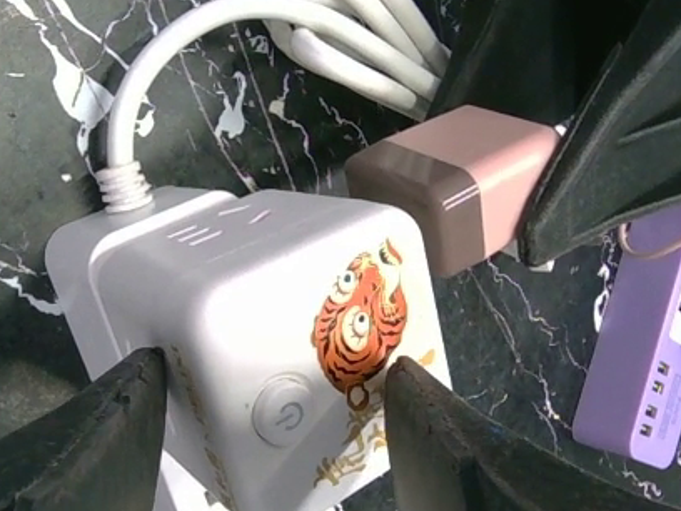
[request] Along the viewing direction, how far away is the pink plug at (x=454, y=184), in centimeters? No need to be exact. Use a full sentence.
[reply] The camera is separated from the pink plug at (x=454, y=184) by 17 cm.
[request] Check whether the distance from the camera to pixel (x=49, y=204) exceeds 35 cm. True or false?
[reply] false
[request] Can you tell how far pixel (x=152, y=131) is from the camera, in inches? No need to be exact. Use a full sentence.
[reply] Along the camera's viewing axis, pixel (x=152, y=131) is 8 in out.
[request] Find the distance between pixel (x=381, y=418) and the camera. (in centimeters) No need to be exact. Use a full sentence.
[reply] Relative to the camera, pixel (x=381, y=418) sits at a depth of 15 cm.
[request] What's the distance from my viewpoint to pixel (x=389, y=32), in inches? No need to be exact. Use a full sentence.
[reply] The z-distance from the camera to pixel (x=389, y=32) is 9 in.
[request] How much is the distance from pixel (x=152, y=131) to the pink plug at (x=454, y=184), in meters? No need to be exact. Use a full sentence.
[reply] Between pixel (x=152, y=131) and the pink plug at (x=454, y=184), the distance is 0.09 m.
